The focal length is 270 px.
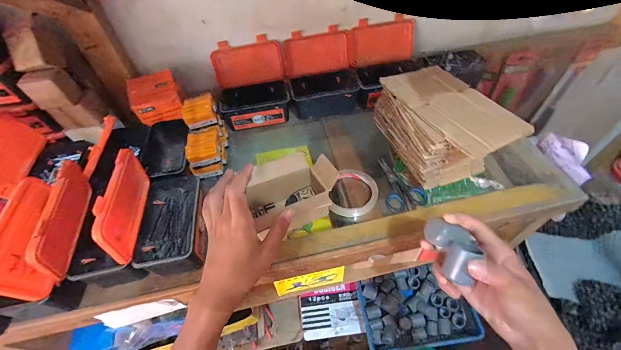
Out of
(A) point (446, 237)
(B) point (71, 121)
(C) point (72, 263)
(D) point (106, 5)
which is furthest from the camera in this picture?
(B) point (71, 121)

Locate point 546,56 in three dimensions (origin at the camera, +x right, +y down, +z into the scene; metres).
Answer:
(0.580, -0.290, 0.672)

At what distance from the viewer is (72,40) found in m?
0.463

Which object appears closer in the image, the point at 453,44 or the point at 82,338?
the point at 82,338

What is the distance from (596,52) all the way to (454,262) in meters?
0.842

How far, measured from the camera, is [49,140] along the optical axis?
0.516 metres

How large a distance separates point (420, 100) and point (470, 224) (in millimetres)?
220

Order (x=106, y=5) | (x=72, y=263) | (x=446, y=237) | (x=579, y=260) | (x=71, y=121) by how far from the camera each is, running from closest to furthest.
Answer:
(x=446, y=237) < (x=72, y=263) < (x=106, y=5) < (x=71, y=121) < (x=579, y=260)

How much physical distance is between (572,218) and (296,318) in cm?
77.6

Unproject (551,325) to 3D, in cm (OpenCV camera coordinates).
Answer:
(24.8, 15.5, 28.1)

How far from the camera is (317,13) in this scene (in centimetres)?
56.8

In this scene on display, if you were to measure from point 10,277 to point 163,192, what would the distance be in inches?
7.50

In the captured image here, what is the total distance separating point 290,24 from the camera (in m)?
0.575

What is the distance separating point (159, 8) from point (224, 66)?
0.147m

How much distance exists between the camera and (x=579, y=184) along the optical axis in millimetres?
458

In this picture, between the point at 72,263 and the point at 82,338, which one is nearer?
the point at 72,263

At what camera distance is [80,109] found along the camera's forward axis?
48.3 cm

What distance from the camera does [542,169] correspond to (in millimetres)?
489

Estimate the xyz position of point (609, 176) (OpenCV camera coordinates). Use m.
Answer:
(0.892, 0.005, 0.816)

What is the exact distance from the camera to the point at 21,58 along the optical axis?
1.430 feet

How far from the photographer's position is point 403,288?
79.3 cm

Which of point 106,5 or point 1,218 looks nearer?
point 1,218

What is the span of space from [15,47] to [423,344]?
1.010 m
